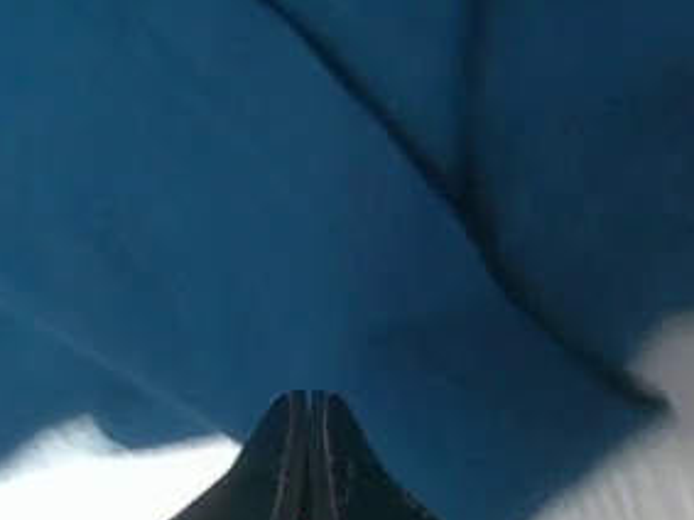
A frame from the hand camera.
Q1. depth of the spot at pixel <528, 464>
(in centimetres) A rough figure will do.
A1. 16 cm

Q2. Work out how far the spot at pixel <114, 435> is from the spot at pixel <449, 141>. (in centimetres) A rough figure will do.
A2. 13 cm

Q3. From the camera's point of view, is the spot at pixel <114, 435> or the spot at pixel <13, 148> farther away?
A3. the spot at pixel <114, 435>

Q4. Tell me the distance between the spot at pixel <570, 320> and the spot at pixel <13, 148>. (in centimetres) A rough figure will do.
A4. 12 cm

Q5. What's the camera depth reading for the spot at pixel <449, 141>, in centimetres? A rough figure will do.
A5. 15 cm

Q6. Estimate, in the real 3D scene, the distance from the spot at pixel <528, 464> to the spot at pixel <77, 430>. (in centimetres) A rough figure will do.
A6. 13 cm

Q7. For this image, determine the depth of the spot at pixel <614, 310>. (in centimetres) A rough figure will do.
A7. 14 cm

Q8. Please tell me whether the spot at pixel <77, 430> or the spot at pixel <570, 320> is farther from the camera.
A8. the spot at pixel <77, 430>

